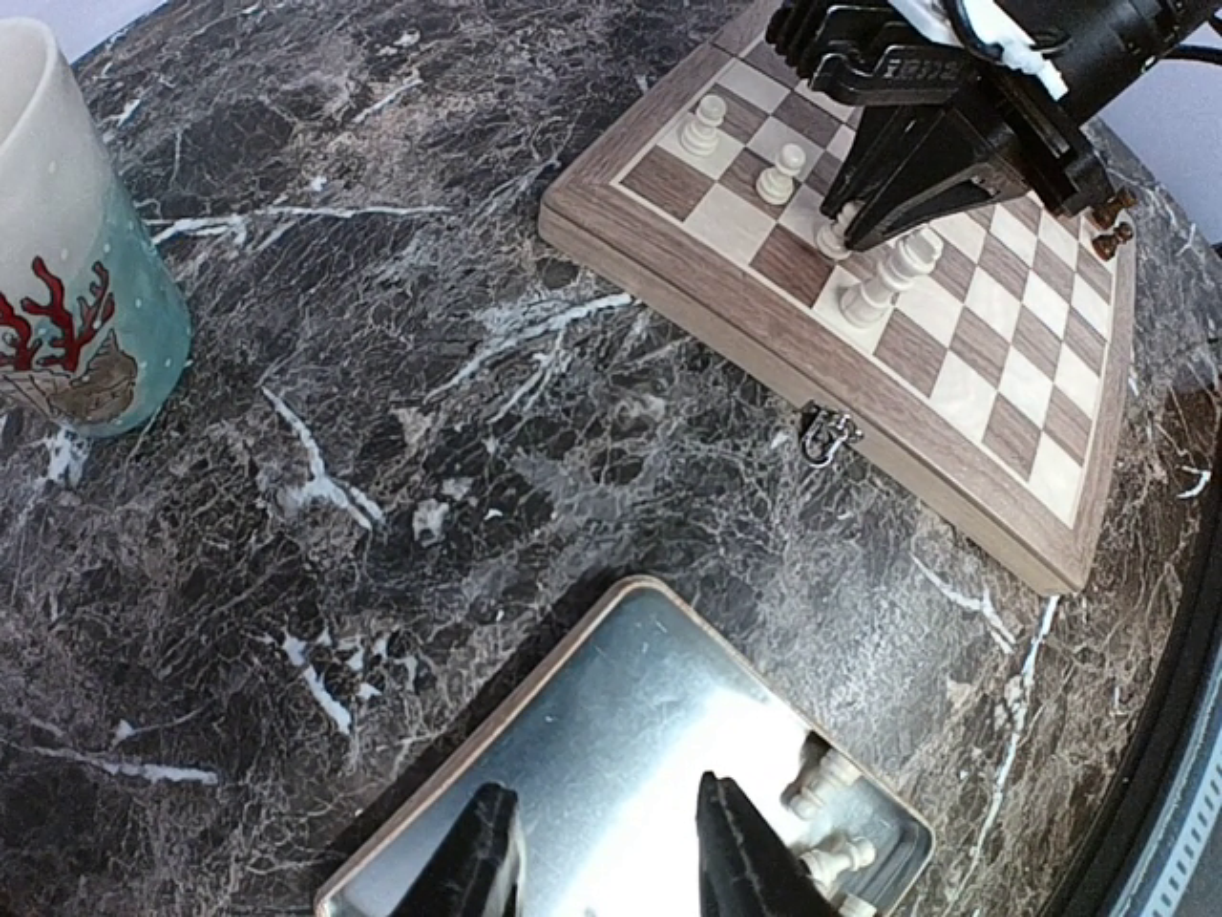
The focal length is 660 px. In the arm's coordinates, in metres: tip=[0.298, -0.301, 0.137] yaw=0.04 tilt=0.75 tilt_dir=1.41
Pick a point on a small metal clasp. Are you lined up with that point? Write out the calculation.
Small metal clasp: at (829, 430)
Spot straight below the gripper: (543, 735)
Offset right in the picture: about 0.114 m
Offset up in the picture: about 0.112 m
Picture right, in the arm's axes = (cos(yaw), sin(yaw)) = (cos(0.04), sin(0.04)) = (0.999, 0.040)
Picture up, in the arm's axes = (-sin(yaw), cos(yaw)) = (-0.040, 0.999)
Move = offset right * picture right + offset up * picture up = 0.114 * (0.999, 0.040) + 0.112 * (-0.040, 0.999) = (0.109, 0.116) m
Goal = tip + move = (0.298, -0.301) + (0.109, 0.116) = (0.407, -0.185) m
Length of the move = sqrt(0.109^2 + 0.116^2) = 0.159 m
Lined up (within 0.02 m)? 0.159 >= 0.02, so no
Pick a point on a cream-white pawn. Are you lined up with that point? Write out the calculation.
Cream-white pawn: at (774, 186)
Spot straight below the gripper: (543, 735)
Offset right in the picture: about 0.090 m
Offset up in the picture: about 0.208 m
Picture right, in the arm's axes = (cos(yaw), sin(yaw)) = (cos(0.04), sin(0.04)) = (0.999, 0.040)
Picture up, in the arm's axes = (-sin(yaw), cos(yaw)) = (-0.040, 0.999)
Move = offset right * picture right + offset up * picture up = 0.090 * (0.999, 0.040) + 0.208 * (-0.040, 0.999) = (0.082, 0.211) m
Goal = tip + move = (0.298, -0.301) + (0.082, 0.211) = (0.380, -0.090) m
Length of the move = sqrt(0.082^2 + 0.211^2) = 0.226 m
Lined up (within 0.02 m)? 0.226 >= 0.02, so no
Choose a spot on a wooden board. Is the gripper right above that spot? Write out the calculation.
Wooden board: at (982, 392)
Spot straight below the gripper: (543, 735)
Offset right in the picture: about 0.185 m
Offset up in the picture: about 0.126 m
Picture right, in the arm's axes = (cos(yaw), sin(yaw)) = (cos(0.04), sin(0.04)) = (0.999, 0.040)
Picture up, in the arm's axes = (-sin(yaw), cos(yaw)) = (-0.040, 0.999)
Move = offset right * picture right + offset up * picture up = 0.185 * (0.999, 0.040) + 0.126 * (-0.040, 0.999) = (0.180, 0.133) m
Goal = tip + move = (0.298, -0.301) + (0.180, 0.133) = (0.478, -0.168) m
Length of the move = sqrt(0.180^2 + 0.133^2) = 0.224 m
Lined up (within 0.02 m)? 0.224 >= 0.02, so no
